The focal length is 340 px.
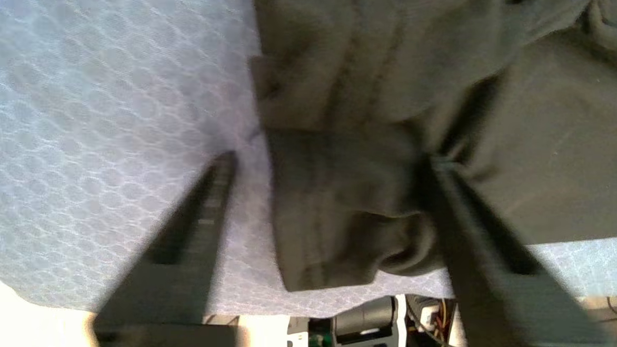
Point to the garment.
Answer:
(365, 87)

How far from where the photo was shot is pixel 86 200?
12.1 centimetres

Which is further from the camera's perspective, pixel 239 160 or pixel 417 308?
pixel 417 308

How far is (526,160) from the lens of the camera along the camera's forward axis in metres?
0.11

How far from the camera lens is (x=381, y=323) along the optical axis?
634 mm

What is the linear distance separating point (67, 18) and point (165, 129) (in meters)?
0.04

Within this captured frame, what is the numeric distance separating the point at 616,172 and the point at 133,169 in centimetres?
16.9

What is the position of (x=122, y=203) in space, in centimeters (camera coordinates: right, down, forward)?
(-6.6, 1.1, 12.1)

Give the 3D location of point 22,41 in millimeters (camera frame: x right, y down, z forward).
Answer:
(-83, -38, 98)

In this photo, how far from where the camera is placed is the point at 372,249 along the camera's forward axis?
0.378 ft

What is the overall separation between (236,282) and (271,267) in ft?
0.06

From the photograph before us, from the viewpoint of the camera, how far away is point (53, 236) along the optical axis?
0.13 m

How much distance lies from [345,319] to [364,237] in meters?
0.56

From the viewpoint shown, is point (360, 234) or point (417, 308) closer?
point (360, 234)

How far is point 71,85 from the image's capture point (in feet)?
0.33

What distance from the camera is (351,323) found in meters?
0.62

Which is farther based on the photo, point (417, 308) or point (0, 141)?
point (417, 308)

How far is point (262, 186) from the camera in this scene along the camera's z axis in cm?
11.7
